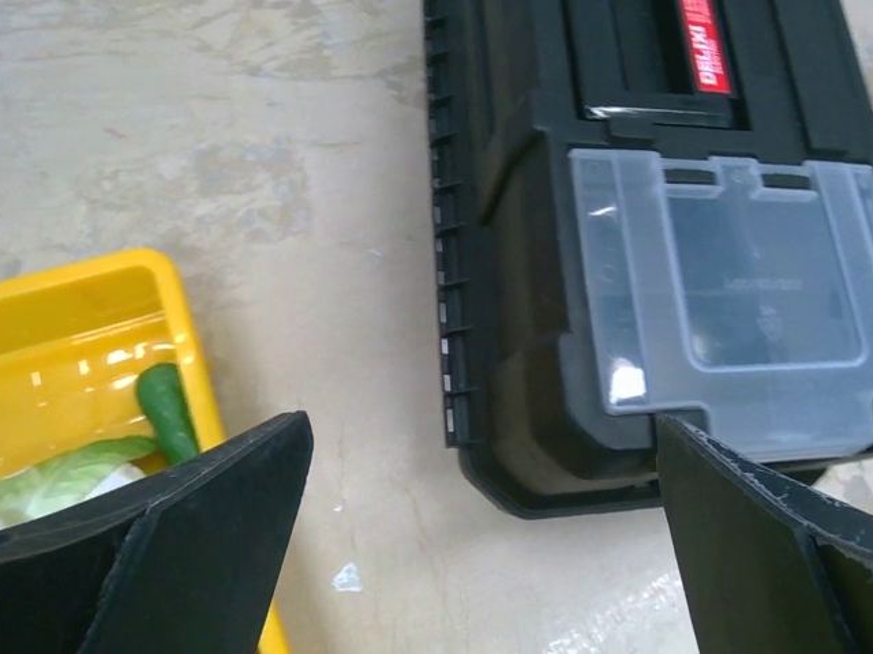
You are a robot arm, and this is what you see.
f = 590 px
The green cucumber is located 262 mm from the end effector's fingertips.
